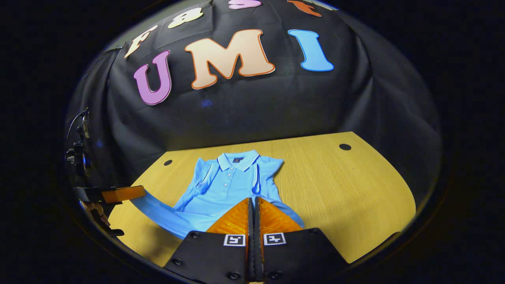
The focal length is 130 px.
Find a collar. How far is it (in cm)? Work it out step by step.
Location: (251, 155)
Edges: (219, 163), (256, 159)
Size in pixels = sqrt((256 - 219)^2 + (163 - 159)^2) = 37 px
Real size ≈ 14.4 cm
Depth = focal length * real size / size in pixels = 130 * 14.4 / 37 = 50.6 cm
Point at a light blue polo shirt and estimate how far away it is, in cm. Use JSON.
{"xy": [232, 178], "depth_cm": 39.5}
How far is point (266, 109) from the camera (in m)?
0.51
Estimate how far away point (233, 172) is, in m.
0.42
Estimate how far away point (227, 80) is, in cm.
43.7
